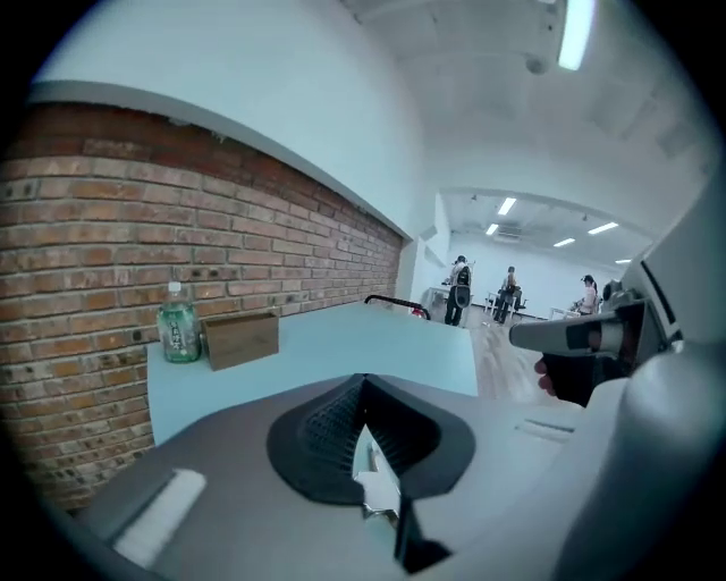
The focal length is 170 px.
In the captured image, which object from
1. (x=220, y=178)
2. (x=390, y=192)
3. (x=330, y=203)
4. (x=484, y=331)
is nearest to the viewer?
(x=220, y=178)

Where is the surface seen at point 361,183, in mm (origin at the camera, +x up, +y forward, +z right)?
(585, 843, -8)

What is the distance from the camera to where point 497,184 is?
1473 mm

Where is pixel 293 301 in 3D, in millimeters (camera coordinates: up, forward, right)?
(-53, 787, -334)

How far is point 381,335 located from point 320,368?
1.146 ft

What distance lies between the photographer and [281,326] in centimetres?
65.1

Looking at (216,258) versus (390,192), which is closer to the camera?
(216,258)

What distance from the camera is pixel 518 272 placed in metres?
4.695

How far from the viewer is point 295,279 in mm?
776

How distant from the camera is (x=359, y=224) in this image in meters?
1.138

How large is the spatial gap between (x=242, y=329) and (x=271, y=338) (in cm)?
9.2

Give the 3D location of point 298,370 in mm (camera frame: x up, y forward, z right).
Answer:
(-208, 404, -165)

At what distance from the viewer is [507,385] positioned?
1497 mm

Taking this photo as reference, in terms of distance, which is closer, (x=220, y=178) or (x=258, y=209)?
(x=220, y=178)

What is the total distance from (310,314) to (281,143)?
2.427ft

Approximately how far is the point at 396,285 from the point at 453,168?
1616 millimetres

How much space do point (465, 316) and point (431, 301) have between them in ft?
3.324

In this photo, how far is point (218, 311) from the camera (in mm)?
492

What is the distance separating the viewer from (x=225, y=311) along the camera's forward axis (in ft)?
1.687

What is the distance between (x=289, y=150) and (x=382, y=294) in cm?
144.1

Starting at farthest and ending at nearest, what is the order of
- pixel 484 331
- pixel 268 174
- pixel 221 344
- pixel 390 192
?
pixel 484 331 > pixel 390 192 > pixel 268 174 > pixel 221 344

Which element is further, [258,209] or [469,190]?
[469,190]

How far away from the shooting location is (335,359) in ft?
1.602
